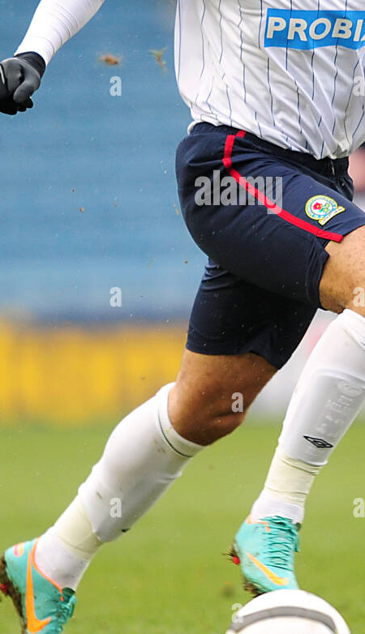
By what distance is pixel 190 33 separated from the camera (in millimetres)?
6268

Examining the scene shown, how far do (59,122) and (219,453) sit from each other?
16.8 feet

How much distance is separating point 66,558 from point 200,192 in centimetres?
127

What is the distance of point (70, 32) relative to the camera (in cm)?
610

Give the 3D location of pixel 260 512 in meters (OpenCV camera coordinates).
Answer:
(0.16, 0.39, 5.38)

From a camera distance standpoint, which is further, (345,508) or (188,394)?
(345,508)

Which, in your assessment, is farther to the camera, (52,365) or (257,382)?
(52,365)

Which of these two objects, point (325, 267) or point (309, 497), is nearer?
point (325, 267)

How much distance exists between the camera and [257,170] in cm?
570

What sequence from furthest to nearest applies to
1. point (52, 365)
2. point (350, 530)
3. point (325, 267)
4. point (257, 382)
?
point (52, 365) > point (350, 530) > point (257, 382) > point (325, 267)

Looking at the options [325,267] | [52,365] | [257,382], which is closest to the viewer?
[325,267]

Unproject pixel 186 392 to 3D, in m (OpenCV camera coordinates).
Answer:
(0.01, 0.18, 6.36)

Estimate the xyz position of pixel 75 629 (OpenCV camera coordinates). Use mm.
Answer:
(-318, 932, 8058)

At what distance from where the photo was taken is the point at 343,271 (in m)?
5.20

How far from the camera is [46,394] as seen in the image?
16.4m

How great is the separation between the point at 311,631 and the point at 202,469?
10.6m

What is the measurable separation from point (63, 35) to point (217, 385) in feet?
2.97

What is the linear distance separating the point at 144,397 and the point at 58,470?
92.7 inches

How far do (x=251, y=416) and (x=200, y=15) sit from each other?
438 inches

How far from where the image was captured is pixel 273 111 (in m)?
5.91

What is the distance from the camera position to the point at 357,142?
641 centimetres

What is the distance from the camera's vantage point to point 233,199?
569cm

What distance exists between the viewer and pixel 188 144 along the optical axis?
6.04 metres
